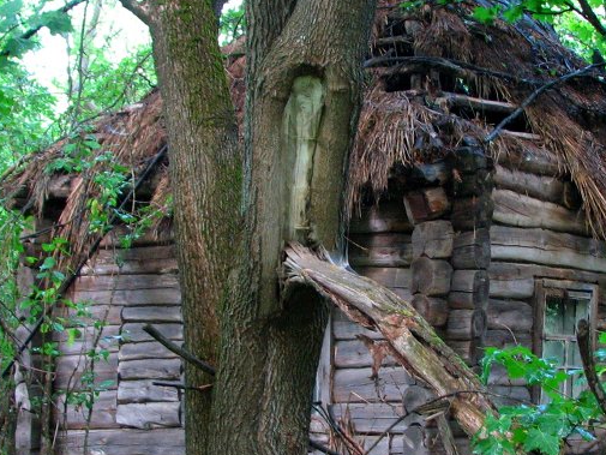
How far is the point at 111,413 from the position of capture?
27.6 feet

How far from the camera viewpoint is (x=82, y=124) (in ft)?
20.2

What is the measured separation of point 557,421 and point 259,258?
1.91 metres

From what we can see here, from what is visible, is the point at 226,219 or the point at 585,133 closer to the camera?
the point at 226,219

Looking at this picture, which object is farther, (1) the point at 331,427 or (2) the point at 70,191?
(2) the point at 70,191

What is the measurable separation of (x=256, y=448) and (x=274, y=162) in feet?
4.79

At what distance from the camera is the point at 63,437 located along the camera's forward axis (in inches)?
341

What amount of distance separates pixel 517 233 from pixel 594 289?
42.5 inches

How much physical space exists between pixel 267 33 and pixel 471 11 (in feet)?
12.7

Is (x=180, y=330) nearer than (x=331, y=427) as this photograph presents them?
No

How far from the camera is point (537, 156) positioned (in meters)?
7.01

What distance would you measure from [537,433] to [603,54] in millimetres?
5938

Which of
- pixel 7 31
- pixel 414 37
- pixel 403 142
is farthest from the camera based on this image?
pixel 414 37

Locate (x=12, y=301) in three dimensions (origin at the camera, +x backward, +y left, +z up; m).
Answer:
(-5.73, 1.69, -0.44)

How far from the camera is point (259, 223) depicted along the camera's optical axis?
4.75 m

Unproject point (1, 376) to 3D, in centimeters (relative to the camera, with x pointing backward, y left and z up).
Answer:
(-481, 147, -73)

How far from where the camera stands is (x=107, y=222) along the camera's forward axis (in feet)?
21.4

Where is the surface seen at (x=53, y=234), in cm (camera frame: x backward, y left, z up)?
(-826, 210, -6)

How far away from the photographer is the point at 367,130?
6.77m

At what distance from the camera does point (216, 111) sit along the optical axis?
5402mm

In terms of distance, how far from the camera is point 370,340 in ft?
14.0

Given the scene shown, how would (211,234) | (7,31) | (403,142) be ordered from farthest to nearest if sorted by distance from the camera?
1. (403,142)
2. (211,234)
3. (7,31)

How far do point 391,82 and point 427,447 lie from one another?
2.93m
